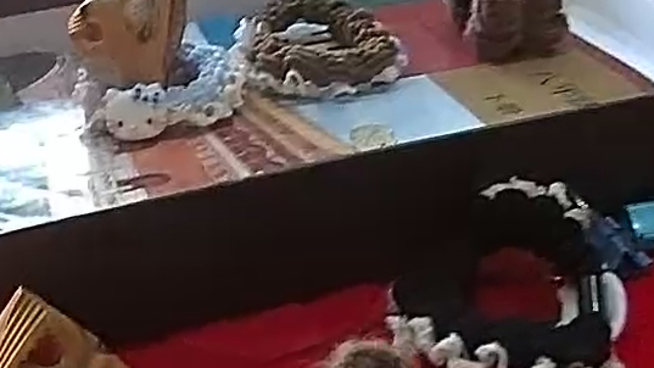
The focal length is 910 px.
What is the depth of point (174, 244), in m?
0.226
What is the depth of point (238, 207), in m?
0.229
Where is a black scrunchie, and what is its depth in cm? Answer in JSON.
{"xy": [506, 219], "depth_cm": 25.0}
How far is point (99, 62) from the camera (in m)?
0.313
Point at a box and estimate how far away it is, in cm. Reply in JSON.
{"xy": [283, 204], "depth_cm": 23.4}
